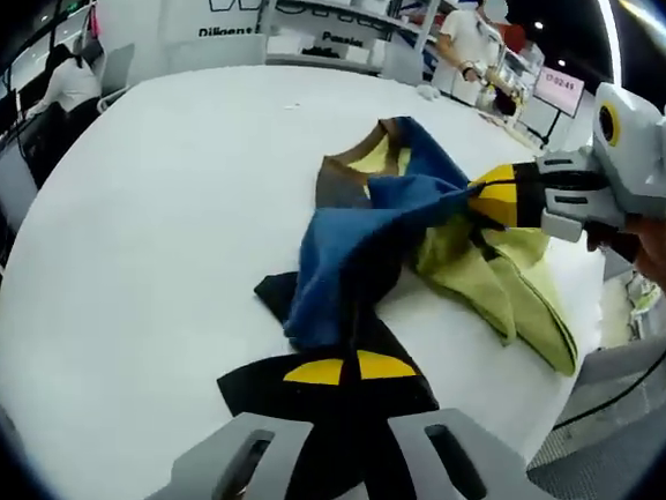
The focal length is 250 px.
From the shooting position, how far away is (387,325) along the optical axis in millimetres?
154

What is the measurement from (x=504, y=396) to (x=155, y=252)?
28.5cm

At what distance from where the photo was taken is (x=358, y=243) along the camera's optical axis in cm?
12.6

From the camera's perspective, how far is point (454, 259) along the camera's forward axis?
0.613ft

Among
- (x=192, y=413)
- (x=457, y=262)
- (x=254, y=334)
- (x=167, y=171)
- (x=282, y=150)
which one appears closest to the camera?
(x=192, y=413)

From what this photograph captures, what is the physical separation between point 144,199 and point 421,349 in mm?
270

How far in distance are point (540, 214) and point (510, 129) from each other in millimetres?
1427

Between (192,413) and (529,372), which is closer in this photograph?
(192,413)

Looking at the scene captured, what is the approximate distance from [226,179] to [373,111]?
393mm

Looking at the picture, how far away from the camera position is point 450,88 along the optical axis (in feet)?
3.615

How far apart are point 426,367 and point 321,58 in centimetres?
223.3

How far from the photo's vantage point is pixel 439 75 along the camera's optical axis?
113.6 centimetres

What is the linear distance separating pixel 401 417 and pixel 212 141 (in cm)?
33.1

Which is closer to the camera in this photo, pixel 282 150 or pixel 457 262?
pixel 457 262

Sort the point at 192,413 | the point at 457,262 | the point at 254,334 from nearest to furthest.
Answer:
1. the point at 192,413
2. the point at 254,334
3. the point at 457,262

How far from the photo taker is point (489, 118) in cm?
106.5

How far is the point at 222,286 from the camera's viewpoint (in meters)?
0.149

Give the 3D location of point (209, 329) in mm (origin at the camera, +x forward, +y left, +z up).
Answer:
(129, 74, -48)

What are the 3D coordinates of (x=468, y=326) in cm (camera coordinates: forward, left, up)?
(16.3, -10.4, -6.0)

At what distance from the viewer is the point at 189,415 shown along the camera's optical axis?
0.093 m

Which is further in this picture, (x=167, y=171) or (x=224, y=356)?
(x=167, y=171)

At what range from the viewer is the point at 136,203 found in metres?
0.177

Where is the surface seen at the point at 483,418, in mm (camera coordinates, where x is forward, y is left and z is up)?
(113, -100, -116)
